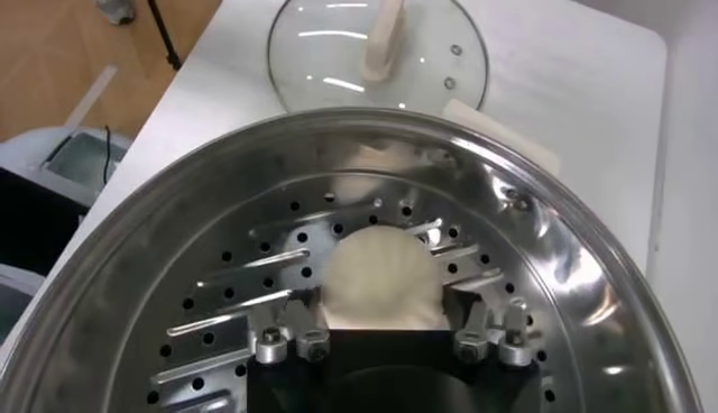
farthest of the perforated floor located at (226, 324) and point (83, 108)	point (83, 108)
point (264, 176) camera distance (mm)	233
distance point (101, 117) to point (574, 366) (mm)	1457
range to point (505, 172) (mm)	205
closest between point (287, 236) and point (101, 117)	point (287, 236)
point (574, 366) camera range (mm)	223
